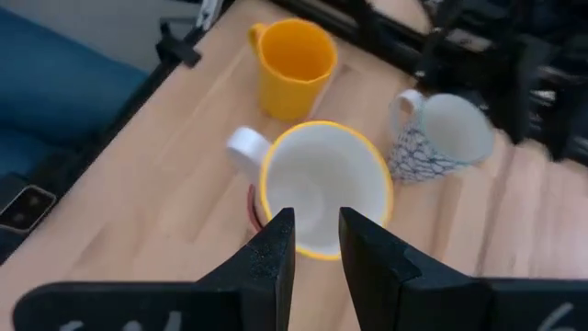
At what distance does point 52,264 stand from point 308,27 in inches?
14.59

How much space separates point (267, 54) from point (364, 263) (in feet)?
1.04

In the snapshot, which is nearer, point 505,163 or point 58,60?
point 505,163

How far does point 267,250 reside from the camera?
7.2cm

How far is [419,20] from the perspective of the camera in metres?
0.53

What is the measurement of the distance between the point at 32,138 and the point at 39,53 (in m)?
0.14

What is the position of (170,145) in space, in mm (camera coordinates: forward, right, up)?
(366, -148, 26)

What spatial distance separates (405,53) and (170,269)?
1.460ft

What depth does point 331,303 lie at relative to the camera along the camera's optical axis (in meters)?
0.33

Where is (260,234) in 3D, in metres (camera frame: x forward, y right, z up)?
(0.082, -0.008, -0.019)

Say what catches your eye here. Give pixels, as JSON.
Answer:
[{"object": "handle", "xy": [247, 143]}]

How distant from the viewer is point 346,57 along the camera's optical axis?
18.48 inches

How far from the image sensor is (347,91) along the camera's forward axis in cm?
44.5

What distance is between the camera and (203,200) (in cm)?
34.9

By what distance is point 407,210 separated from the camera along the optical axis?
0.39 meters

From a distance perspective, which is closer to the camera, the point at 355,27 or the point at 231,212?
the point at 231,212

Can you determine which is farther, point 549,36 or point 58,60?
point 58,60

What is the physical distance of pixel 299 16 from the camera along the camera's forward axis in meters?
0.48
